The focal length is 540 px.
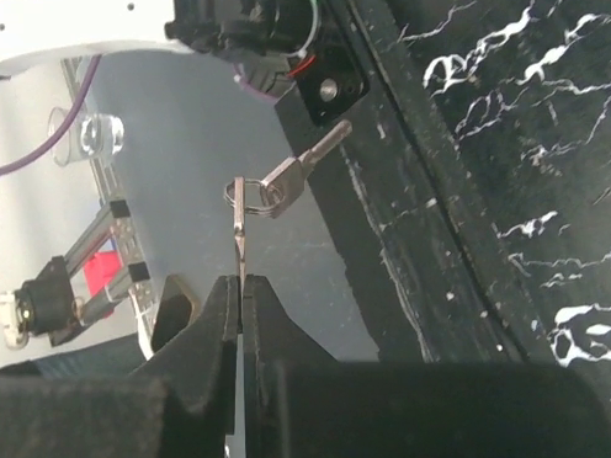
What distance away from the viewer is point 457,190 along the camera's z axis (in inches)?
17.11

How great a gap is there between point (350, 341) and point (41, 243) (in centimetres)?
189.7

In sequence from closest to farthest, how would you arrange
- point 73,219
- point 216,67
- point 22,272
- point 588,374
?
point 588,374 → point 216,67 → point 22,272 → point 73,219

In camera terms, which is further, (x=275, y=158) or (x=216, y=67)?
(x=216, y=67)

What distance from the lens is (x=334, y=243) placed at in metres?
0.526

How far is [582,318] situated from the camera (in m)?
0.380

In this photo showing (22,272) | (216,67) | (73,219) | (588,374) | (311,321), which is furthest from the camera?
(73,219)

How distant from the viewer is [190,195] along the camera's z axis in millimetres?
702

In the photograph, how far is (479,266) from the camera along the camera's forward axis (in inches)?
16.90

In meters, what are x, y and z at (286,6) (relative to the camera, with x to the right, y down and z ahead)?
(-0.017, -0.193, 0.459)

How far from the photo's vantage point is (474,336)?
1.440 ft

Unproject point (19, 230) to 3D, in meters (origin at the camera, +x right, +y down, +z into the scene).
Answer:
(-1.145, 0.008, 2.025)

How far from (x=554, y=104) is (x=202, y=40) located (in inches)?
10.20

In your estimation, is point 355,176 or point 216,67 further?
point 216,67

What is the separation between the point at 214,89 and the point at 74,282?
0.589m

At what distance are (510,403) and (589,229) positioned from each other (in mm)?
375

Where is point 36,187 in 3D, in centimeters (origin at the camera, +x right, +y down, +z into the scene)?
(-111.9, -17.1, 210.9)

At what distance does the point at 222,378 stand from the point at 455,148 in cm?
38.6

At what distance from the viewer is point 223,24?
15.98 inches

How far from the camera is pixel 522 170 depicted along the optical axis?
0.393m

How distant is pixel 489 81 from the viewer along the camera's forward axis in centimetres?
39.9

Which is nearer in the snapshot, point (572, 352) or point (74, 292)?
point (572, 352)

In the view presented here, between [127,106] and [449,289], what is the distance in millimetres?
573
